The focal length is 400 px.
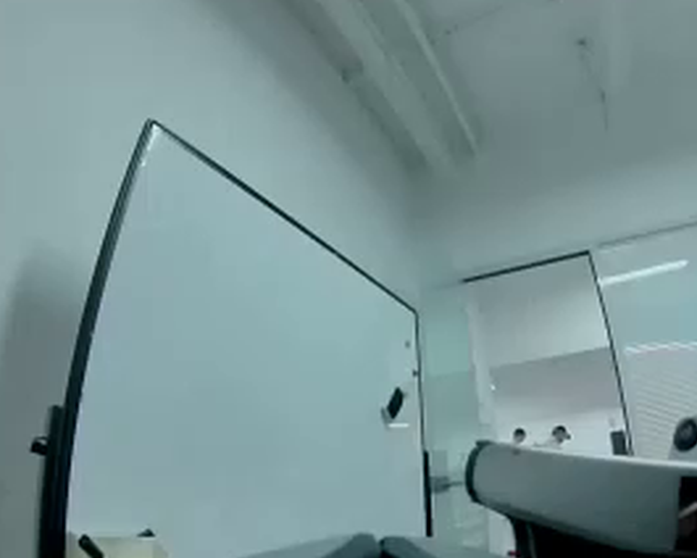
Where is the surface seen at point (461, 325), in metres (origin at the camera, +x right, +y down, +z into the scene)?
(0.755, 0.301, 2.574)

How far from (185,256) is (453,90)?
2466 mm

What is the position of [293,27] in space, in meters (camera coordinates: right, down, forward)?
(-0.319, -1.382, 2.051)

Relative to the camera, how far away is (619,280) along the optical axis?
82.65 inches

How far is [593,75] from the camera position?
7.631 ft

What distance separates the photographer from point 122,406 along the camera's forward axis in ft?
1.77

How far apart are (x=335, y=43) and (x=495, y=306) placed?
194.7cm

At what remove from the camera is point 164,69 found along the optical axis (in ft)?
3.88

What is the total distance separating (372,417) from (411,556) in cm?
104.2

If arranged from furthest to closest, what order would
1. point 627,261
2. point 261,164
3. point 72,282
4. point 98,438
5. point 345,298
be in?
point 627,261 → point 261,164 → point 345,298 → point 72,282 → point 98,438

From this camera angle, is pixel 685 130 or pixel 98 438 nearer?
pixel 98 438

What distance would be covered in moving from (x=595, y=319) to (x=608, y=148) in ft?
4.00

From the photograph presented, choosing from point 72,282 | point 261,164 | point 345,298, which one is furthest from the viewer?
point 261,164

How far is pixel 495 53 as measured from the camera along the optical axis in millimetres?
2319

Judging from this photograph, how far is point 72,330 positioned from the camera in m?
0.76

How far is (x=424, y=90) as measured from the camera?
2.56m

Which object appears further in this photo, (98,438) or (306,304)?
(306,304)

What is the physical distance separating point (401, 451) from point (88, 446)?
0.91 m

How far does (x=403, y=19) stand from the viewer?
2068mm

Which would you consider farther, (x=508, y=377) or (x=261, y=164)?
(x=508, y=377)

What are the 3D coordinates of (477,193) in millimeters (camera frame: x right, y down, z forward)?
(930, -642, 2816)

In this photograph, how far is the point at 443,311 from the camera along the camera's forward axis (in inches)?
102.76

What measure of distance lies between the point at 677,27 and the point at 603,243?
1539mm
